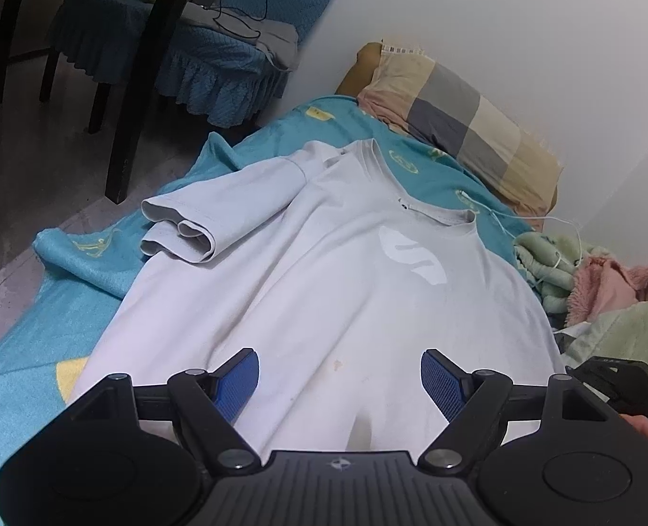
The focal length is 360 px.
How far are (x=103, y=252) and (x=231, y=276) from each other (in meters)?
0.102

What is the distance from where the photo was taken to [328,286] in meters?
0.259

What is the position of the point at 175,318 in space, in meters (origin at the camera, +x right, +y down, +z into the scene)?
(-0.085, 0.031, 0.188)

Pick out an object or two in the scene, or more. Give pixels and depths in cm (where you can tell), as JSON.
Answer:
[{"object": "white T-shirt", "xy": [338, 282], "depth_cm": 26.8}, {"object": "checked pillow", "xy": [461, 125], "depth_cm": 86.6}, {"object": "white cable", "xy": [538, 217]}, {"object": "teal bed sheet", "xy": [9, 415]}]

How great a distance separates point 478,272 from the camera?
0.444m

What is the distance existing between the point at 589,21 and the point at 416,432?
1.399 metres

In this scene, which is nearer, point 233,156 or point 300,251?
point 300,251

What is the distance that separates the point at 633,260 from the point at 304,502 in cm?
131.6

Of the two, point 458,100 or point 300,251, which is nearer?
point 300,251

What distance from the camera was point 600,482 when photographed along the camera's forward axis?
40mm

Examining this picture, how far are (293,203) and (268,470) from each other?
0.898 feet

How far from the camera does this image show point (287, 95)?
1189 mm

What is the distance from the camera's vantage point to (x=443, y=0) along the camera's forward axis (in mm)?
881

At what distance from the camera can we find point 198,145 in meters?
1.105

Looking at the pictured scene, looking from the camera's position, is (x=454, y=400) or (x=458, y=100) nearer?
(x=454, y=400)

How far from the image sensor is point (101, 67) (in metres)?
0.728

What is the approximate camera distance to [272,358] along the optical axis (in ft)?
0.628

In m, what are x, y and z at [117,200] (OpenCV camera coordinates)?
(-0.512, -0.155, 0.760)
